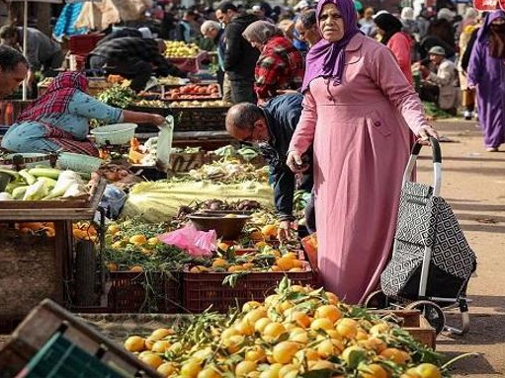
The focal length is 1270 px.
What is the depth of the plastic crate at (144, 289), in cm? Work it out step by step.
Edge pixels: (107, 291), (182, 291)
True size: about 38.7 cm
Size in pixels = 182 - 107 = 75 px
Distance = focal length * true size / size in pixels = 1270 * 38.7 / 75 = 655.3 cm
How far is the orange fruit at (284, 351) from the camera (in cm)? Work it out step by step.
Edge pixels: (272, 350), (298, 350)
True size: about 9.1 cm
Size in pixels = 298 - 272 = 26 px
Distance = focal length * true size / size in pixels = 1270 * 9.1 / 26 = 444.5 cm
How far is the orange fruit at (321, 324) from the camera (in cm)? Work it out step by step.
Edge pixels: (310, 325), (333, 324)
True size: about 8.7 cm
Size in pixels = sqrt((333 - 310)^2 + (325 - 324)^2) = 23 px
Distance = focal length * true size / size in pixels = 1270 * 8.7 / 23 = 480.4 cm
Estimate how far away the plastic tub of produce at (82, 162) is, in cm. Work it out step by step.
Edge pixels: (57, 154), (103, 163)
True size: about 31.5 cm
Size in pixels = sqrt((103 - 57)^2 + (163 - 154)^2) = 47 px
Distance = focal length * true size / size in pixels = 1270 * 31.5 / 47 = 851.2 cm
